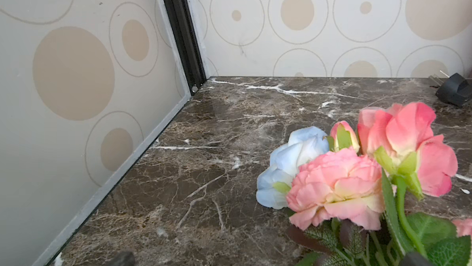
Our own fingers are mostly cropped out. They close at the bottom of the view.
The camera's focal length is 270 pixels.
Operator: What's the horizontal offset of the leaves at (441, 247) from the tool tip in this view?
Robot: 0.107 m to the right.
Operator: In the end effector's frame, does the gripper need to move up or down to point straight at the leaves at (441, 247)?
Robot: Down.
